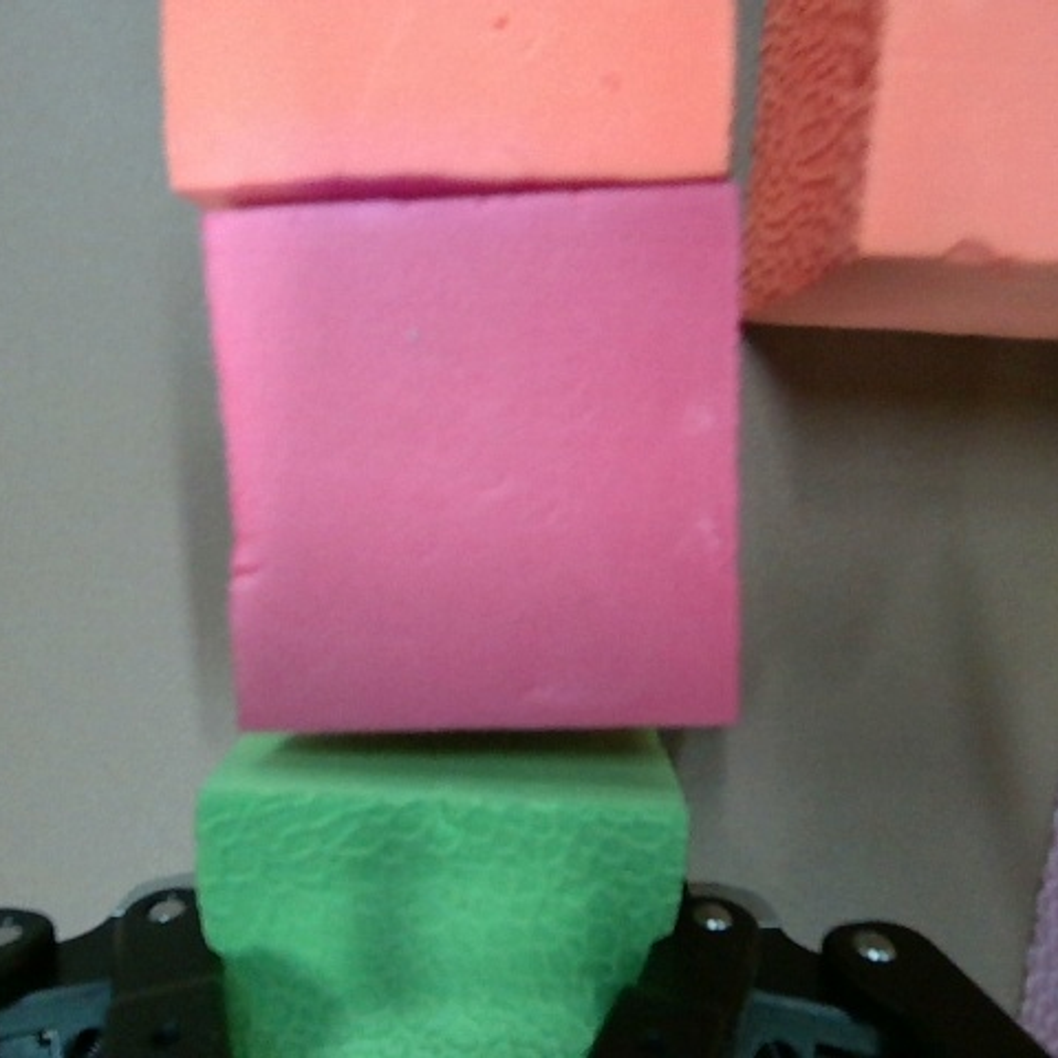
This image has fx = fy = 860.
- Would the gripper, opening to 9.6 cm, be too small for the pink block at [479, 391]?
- no
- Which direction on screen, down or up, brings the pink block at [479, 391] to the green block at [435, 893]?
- down
